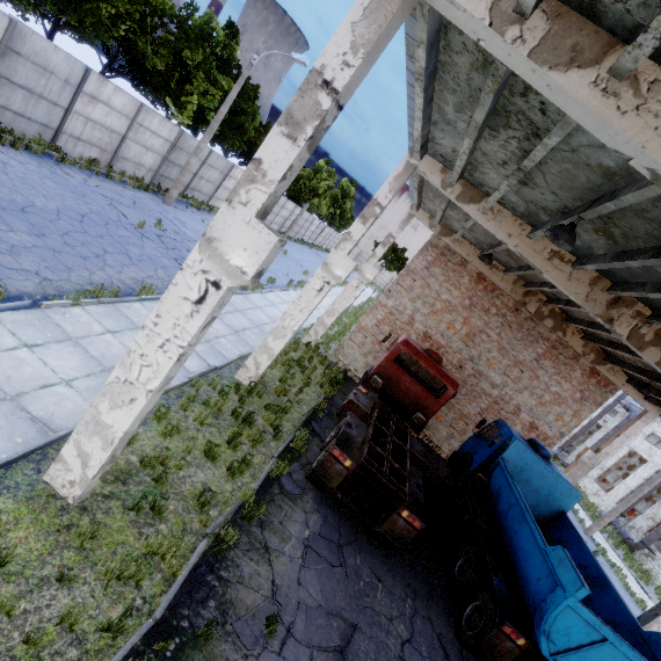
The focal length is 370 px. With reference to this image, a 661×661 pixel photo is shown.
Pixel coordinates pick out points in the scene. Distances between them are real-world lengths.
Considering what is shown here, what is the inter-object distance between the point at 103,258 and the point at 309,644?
11554mm

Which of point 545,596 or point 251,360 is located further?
point 251,360

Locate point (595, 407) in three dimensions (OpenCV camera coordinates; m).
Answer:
(11.77, 3.45, 16.21)

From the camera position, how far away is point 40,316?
7.94m

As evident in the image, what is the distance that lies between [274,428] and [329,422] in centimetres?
319

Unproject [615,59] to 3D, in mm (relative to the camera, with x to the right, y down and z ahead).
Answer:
(2494, -2365, 3313)

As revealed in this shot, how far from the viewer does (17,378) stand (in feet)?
21.0

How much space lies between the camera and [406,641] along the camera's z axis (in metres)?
7.23

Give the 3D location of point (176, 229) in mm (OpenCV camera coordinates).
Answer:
(-7686, -5045, 18889)

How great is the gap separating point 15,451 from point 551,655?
1005cm

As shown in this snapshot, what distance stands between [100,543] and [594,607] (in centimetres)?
1102

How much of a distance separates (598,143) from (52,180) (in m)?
16.6

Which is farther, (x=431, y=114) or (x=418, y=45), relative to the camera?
(x=431, y=114)

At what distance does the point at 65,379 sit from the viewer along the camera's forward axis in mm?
7029

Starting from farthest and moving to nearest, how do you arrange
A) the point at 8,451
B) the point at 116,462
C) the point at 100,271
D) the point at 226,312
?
the point at 226,312
the point at 100,271
the point at 116,462
the point at 8,451

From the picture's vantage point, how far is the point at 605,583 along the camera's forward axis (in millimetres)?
9059

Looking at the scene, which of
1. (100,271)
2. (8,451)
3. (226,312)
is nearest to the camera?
(8,451)

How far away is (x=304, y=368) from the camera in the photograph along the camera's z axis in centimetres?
1463

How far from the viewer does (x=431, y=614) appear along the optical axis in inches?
330

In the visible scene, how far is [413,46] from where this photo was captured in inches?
221

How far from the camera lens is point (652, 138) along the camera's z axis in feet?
10.9

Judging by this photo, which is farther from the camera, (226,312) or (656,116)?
(226,312)

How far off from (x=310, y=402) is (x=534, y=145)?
9.89m
